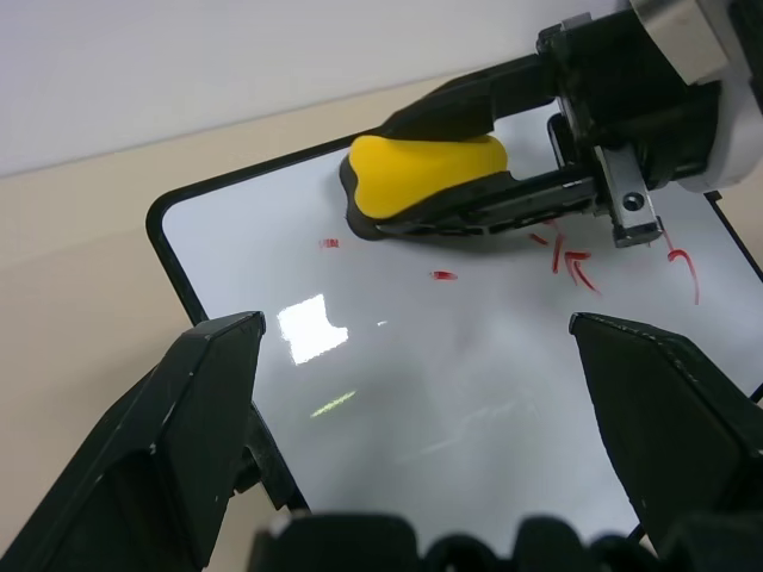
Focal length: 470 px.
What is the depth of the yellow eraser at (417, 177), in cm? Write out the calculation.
True span ≈ 4.5 cm
Opposite edges: (355, 177), (485, 177)
Apparent span = 485 - 355 = 130 px
Depth = focal length · true span / apparent span = 470 · 4.5 / 130 = 16.3 cm
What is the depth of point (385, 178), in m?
0.163
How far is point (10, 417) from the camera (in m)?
0.167
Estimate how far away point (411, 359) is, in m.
0.158
